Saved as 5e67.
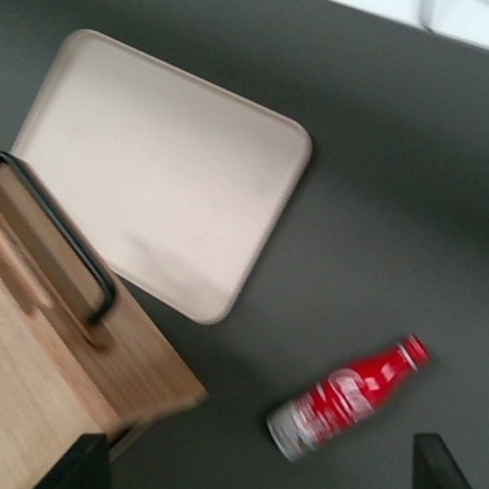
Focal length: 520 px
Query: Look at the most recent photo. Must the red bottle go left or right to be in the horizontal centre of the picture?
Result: Left.
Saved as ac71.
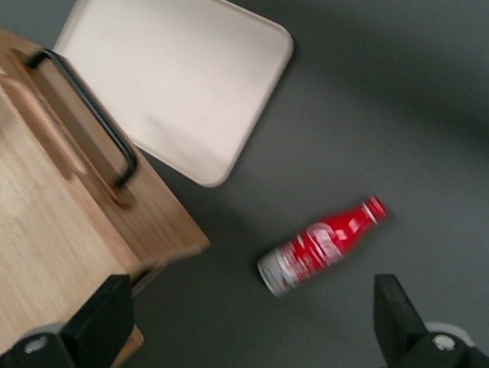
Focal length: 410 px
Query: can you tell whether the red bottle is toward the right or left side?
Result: Right.
